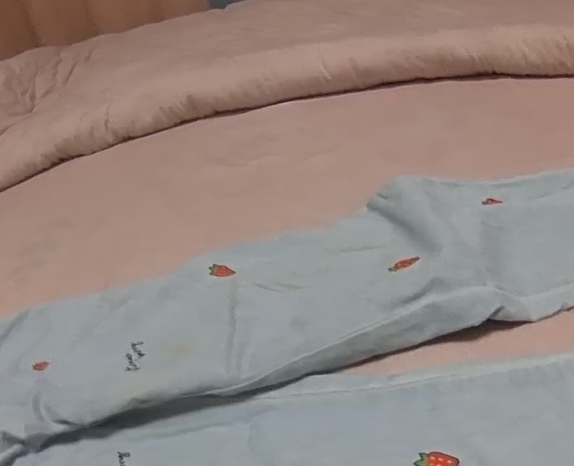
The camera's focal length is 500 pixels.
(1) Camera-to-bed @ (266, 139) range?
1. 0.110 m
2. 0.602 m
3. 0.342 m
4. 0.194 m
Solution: 2
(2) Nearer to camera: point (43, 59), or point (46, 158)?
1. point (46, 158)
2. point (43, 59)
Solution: 1
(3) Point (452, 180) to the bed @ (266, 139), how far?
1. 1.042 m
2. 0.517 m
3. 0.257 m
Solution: 3
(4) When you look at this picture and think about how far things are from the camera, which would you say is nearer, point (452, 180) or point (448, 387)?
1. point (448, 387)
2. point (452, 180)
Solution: 1
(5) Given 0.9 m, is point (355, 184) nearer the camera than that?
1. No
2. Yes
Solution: 2
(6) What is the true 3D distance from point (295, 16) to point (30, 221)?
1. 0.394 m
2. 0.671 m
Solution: 2
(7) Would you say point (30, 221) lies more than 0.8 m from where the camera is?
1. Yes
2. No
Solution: 2
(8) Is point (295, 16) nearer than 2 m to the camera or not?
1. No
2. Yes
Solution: 2
